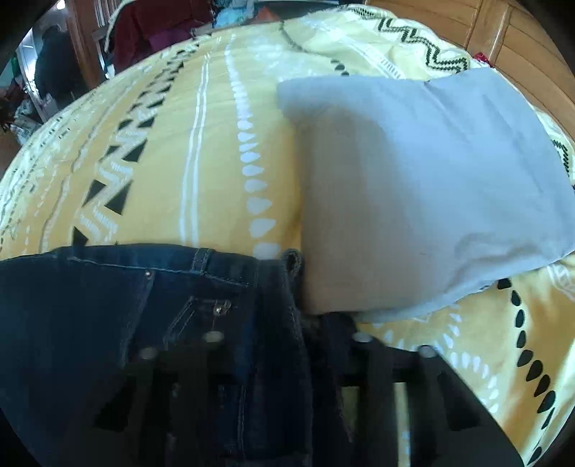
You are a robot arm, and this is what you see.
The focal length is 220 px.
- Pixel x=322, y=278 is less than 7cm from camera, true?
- no
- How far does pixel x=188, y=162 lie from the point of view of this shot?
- 16.9cm
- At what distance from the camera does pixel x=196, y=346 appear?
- 6.6cm
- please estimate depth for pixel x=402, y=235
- 10.4cm
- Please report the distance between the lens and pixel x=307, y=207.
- 13.0cm
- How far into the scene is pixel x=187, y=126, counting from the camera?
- 20.2cm
